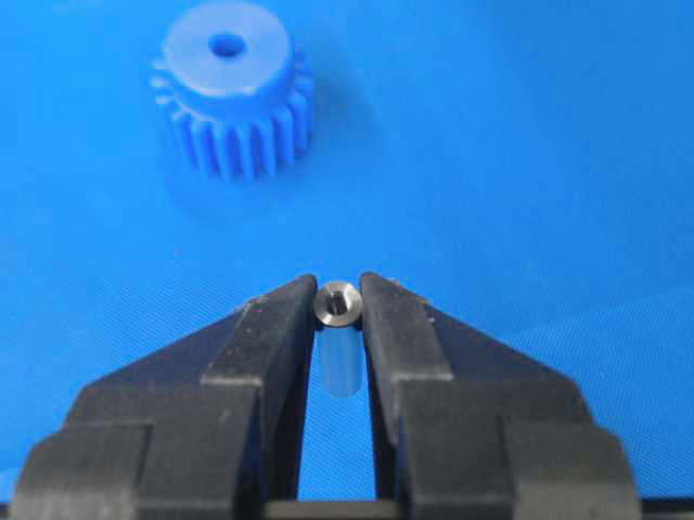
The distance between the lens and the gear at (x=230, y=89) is 9.3 in.
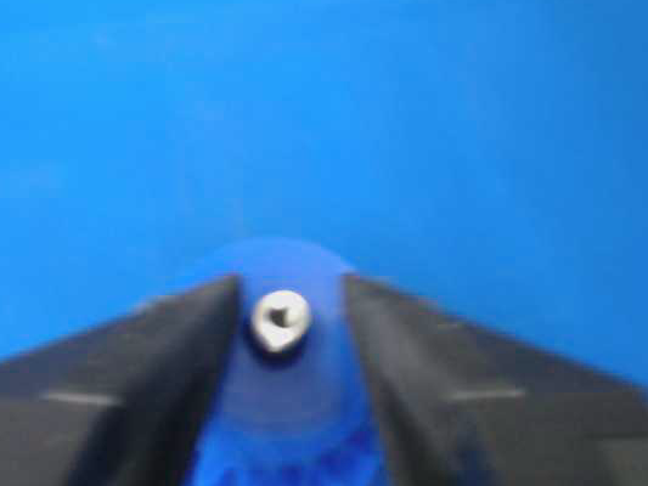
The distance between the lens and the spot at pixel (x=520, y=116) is 8.5 in.
